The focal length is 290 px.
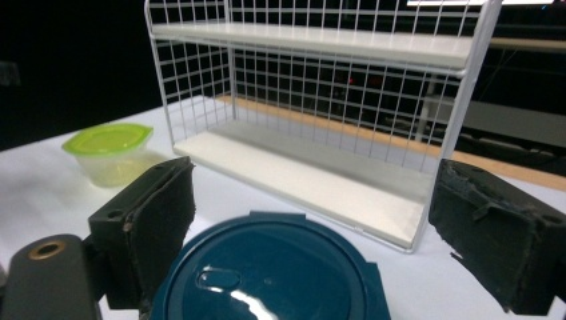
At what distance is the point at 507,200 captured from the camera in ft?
0.208

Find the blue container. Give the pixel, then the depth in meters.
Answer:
(267, 274), 0.204 meters

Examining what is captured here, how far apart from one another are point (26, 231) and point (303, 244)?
32.3 cm

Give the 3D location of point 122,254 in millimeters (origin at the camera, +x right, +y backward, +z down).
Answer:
(-35, -62, 20)

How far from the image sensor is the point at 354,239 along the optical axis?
322 mm

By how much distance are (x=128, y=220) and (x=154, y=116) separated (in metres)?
0.646

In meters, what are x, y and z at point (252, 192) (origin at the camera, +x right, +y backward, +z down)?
(-0.040, -0.398, 0.045)

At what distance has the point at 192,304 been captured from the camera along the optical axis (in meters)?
0.187

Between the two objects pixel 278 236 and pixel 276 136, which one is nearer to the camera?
pixel 278 236

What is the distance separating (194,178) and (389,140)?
332 mm

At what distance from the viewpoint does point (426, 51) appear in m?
0.235

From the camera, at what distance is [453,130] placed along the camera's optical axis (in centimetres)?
23.7

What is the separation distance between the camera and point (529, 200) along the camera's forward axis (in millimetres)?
64

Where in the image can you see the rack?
[321, 100]

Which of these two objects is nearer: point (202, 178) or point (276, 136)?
point (202, 178)

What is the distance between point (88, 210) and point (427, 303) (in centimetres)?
39.0

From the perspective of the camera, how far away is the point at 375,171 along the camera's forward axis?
42.4 cm

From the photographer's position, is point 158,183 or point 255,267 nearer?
point 158,183

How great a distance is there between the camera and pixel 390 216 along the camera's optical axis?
1.099ft
